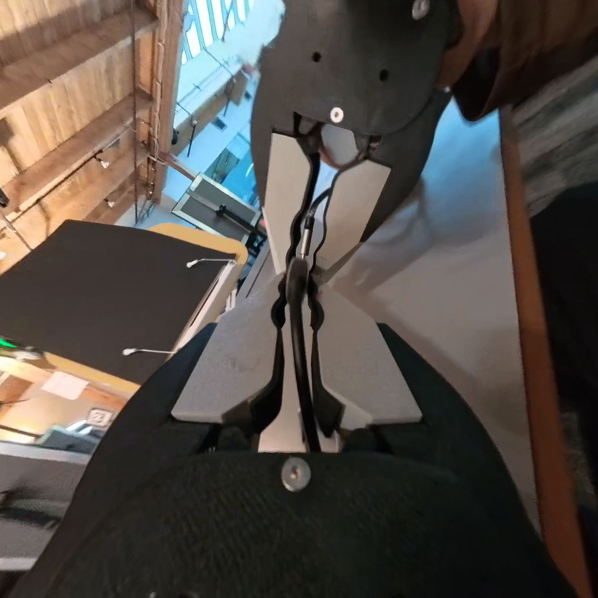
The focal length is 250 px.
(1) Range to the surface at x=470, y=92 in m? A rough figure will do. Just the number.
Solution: 0.2
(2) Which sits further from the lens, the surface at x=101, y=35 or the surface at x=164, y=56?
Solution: surface at x=164, y=56
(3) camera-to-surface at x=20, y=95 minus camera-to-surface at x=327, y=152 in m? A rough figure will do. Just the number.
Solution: 2.3
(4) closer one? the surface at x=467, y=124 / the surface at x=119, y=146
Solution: surface at x=467, y=124
